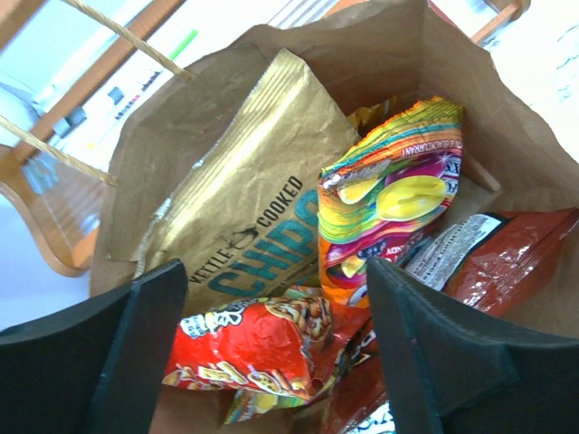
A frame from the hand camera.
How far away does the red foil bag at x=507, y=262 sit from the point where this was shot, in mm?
172
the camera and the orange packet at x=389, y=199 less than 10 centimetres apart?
No.
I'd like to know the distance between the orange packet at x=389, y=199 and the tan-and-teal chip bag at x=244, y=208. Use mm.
92
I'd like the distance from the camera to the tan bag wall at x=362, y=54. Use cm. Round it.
20
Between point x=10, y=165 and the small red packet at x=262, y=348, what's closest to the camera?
small red packet at x=262, y=348
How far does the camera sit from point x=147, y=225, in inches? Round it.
8
